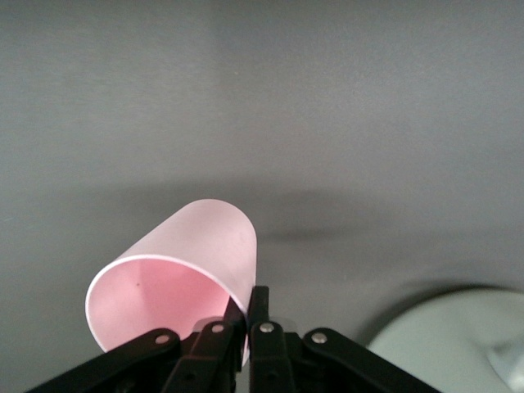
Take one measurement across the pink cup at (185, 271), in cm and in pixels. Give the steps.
Physical size ≈ 10.0 cm
Edge pixels: (86, 310), (255, 244)
Size in the image = √((255 - 86)² + (310 - 244)²) = 181 px
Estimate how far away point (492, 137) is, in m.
0.265
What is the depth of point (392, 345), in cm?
27.5
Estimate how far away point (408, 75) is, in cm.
25.7
